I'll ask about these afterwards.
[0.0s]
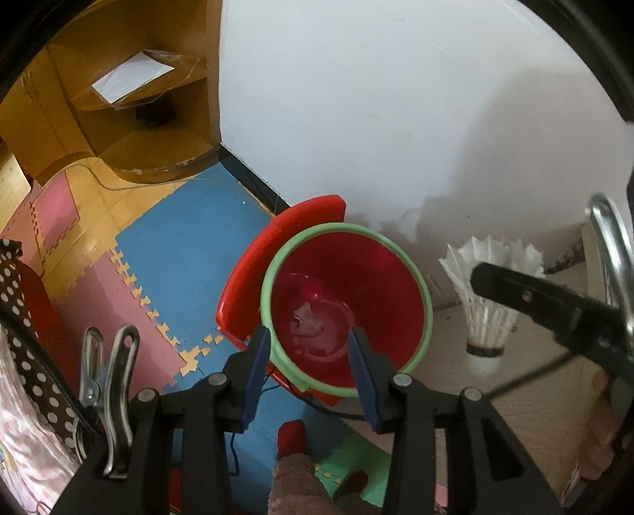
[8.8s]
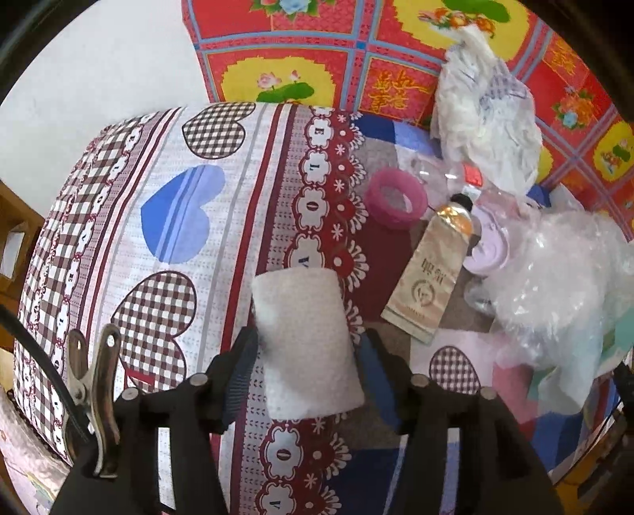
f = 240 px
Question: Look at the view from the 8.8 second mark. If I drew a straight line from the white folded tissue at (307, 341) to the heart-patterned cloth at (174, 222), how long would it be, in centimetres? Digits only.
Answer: 13.0

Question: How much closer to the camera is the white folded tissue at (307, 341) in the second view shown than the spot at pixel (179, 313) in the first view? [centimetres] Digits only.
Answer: 59.9

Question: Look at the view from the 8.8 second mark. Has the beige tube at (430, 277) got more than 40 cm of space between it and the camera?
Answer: no

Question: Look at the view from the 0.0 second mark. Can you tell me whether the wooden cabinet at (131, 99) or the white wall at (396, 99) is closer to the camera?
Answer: white wall

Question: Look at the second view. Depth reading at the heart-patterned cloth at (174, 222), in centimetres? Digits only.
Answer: 16.3

